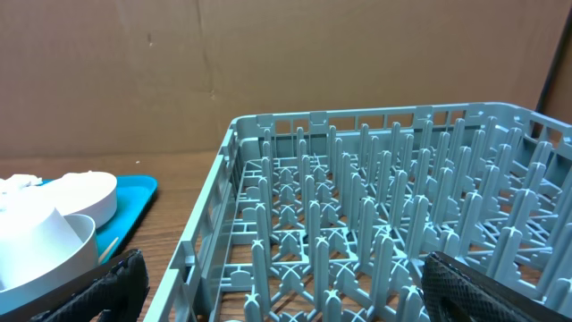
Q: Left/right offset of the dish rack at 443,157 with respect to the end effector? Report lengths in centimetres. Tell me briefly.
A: Around 23.9 cm to the right.
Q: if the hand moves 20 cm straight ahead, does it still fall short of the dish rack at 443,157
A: yes
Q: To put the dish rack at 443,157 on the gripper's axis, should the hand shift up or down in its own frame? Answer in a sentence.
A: Move the gripper down.
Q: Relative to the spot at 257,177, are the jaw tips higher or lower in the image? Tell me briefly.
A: The jaw tips are lower in the image.
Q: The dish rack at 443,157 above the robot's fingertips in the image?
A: Yes.
